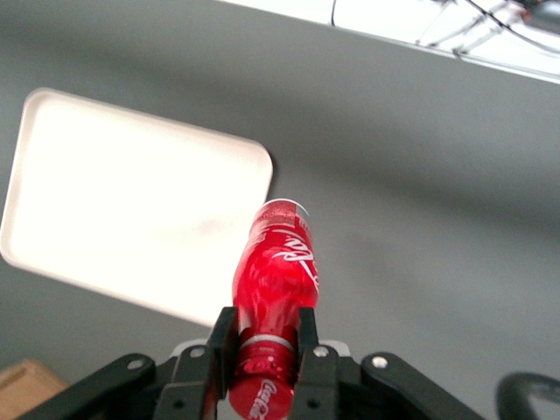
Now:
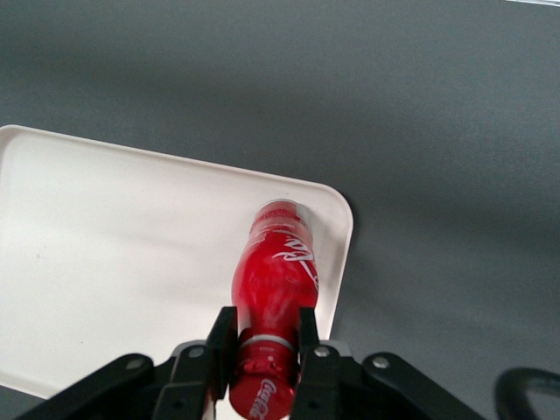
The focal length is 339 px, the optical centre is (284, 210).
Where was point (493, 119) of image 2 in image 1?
[364, 113]
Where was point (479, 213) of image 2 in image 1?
[351, 171]
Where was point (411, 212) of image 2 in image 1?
[310, 168]
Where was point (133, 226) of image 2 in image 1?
[128, 165]
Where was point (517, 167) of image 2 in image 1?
[376, 144]
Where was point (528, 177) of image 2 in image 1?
[381, 151]
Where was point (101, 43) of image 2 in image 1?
[112, 37]
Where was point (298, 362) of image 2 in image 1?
moved
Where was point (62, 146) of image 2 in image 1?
[80, 107]
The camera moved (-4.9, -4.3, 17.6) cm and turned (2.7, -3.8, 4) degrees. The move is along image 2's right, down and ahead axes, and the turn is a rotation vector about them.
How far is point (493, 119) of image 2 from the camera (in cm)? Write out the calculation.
Same point in image 1: (364, 113)
Lens distortion: small
Without the rotation = (364, 113) rotated by (-2.7, 3.8, -4) degrees = (380, 122)
Parallax in x = 380 − 493 = -113 px
Pixels from centre = 380 − 284 = 96 px
Depth = (focal length × move right − pixels from centre × move ahead) ÷ parallax = (339 × (-4.9) − 96 × 17.6) ÷ (-113) = (-1661.1 − 1689.6) ÷ (-113) = -3350.7 ÷ (-113) = 29.7 cm
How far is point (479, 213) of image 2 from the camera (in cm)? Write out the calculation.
Same point in image 1: (351, 171)
Lens distortion: small
Without the rotation = (351, 171) rotated by (-2.7, 3.8, -4) degrees = (372, 181)
Parallax in x = 372 − 479 = -107 px
Pixels from centre = 372 − 284 = 88 px
Depth = (focal length × move right − pixels from centre × move ahead) ÷ parallax = (339 × (-4.9) − 88 × 17.6) ÷ (-107) = (-1661.1 − 1548.8) ÷ (-107) = -3209.9 ÷ (-107) = 30.0 cm
